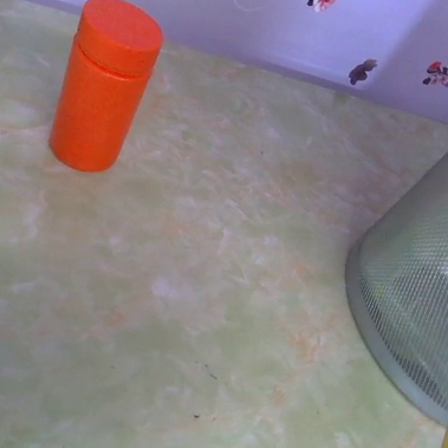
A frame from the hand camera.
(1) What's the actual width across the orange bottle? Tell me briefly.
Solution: About 0.050m.
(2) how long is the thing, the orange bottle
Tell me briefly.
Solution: around 0.116m
